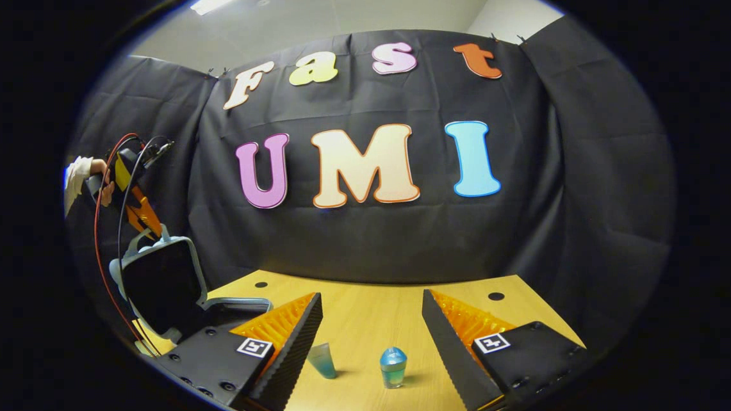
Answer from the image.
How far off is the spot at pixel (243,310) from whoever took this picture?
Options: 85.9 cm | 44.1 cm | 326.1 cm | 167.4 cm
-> 44.1 cm
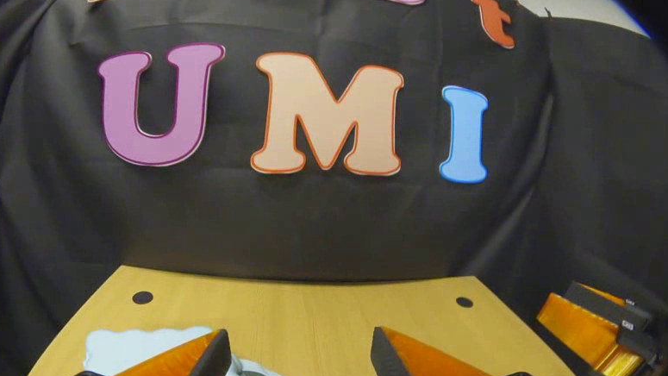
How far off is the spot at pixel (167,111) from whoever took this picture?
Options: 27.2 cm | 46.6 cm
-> 46.6 cm
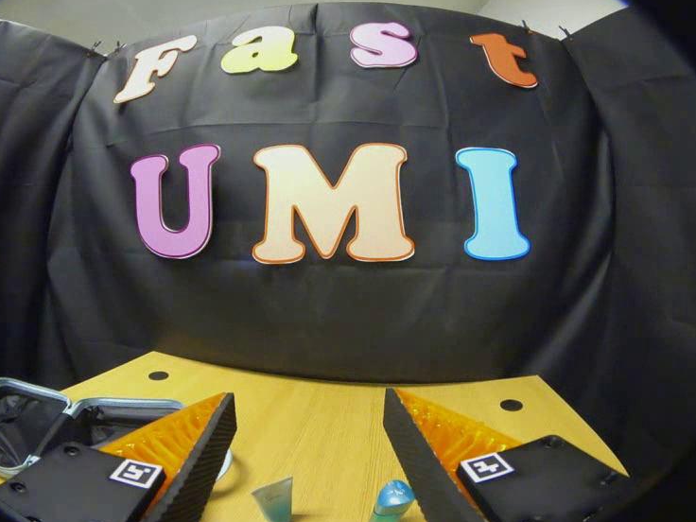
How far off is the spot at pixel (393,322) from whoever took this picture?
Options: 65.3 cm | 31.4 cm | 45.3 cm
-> 65.3 cm
